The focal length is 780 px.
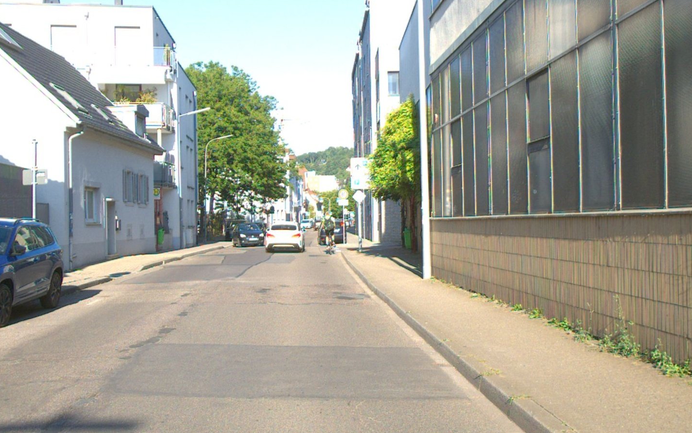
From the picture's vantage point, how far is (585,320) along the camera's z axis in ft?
30.7

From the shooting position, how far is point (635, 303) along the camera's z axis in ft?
26.6

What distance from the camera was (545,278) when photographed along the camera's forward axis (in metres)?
10.7

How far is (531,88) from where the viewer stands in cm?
1144

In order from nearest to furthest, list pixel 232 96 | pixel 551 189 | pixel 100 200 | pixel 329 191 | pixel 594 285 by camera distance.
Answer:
pixel 594 285, pixel 551 189, pixel 100 200, pixel 329 191, pixel 232 96

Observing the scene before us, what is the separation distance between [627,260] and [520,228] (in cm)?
353

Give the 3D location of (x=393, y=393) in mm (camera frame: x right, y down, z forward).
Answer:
(439, 1569, 7305)

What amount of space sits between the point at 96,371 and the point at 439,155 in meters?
11.1

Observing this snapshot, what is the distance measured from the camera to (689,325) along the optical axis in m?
7.05

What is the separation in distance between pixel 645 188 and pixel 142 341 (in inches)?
253

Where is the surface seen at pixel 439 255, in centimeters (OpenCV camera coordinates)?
(210, 84, 1762)

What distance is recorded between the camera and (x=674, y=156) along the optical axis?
294 inches

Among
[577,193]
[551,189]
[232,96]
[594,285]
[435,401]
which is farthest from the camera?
[232,96]

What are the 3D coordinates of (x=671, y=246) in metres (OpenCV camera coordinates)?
(2.99, 0.27, 7.34)

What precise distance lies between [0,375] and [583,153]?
7.14 metres

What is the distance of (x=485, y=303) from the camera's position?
13.0 meters

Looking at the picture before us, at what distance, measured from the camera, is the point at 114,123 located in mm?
31835

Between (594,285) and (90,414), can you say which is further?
(594,285)

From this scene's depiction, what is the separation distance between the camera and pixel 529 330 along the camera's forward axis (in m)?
9.90

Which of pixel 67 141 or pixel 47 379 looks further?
pixel 67 141

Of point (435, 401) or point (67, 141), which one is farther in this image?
point (67, 141)

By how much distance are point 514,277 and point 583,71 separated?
3.60m

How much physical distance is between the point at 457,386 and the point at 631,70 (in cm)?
361
